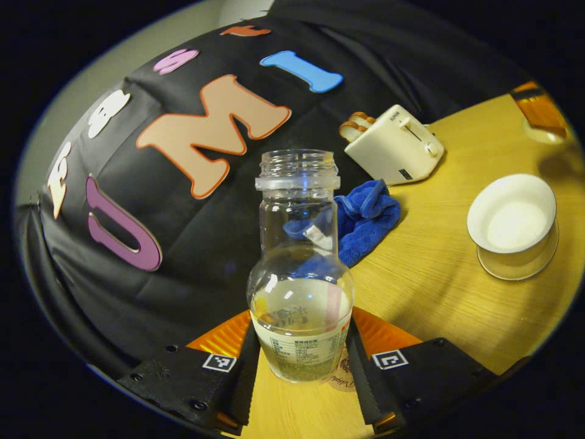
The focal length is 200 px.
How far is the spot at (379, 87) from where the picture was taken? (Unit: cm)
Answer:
44.3
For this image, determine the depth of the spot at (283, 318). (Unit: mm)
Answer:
75
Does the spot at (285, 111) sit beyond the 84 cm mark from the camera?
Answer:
nope
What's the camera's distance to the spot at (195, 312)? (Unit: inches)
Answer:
18.3
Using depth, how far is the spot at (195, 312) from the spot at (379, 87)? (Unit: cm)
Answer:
97.5
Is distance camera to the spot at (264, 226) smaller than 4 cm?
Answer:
nope
